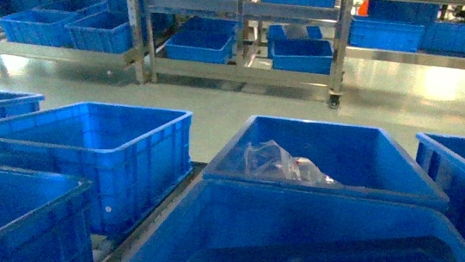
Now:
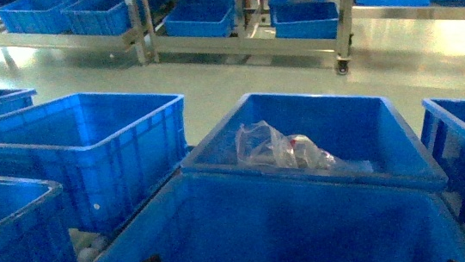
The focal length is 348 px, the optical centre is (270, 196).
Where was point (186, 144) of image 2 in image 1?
[190, 159]
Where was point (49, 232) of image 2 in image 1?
[75, 225]
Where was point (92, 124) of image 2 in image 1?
[97, 133]
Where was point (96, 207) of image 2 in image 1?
[108, 209]
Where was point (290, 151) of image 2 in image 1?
[297, 170]
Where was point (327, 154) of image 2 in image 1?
[326, 177]
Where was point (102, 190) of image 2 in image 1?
[116, 193]
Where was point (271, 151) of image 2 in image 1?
[278, 169]
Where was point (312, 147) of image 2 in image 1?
[315, 169]
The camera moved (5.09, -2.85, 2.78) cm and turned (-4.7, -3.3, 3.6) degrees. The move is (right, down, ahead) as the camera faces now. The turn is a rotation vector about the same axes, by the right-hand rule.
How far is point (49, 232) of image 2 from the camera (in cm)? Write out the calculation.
Same point in image 1: (75, 225)
Lens distortion: small
With the camera's turn undone = (75, 225) rotated by (4.7, 3.3, -3.6) degrees = (103, 207)
Parallax in x = 103 − 49 = 54 px
Pixels from centre = 103 − 270 = -167 px
Depth = (focal length × move right − pixels from centre × move ahead) ÷ parallax = (348 × 5.09 − (-167) × 2.78) ÷ 54 = (1771.32 − (-464.26)) ÷ 54 = 2235.58 ÷ 54 = 41.4 cm
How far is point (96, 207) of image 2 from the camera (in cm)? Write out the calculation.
Same point in image 1: (108, 209)
Lens distortion: small
With the camera's turn undone = (108, 209) rotated by (4.7, 3.3, -3.6) degrees = (132, 190)
Parallax in x = 132 − 96 = 36 px
Pixels from centre = 132 − 270 = -138 px
Depth = (focal length × move right − pixels from centre × move ahead) ÷ parallax = (348 × 5.09 − (-138) × 2.78) ÷ 36 = (1771.32 − (-383.64)) ÷ 36 = 2154.96 ÷ 36 = 59.9 cm
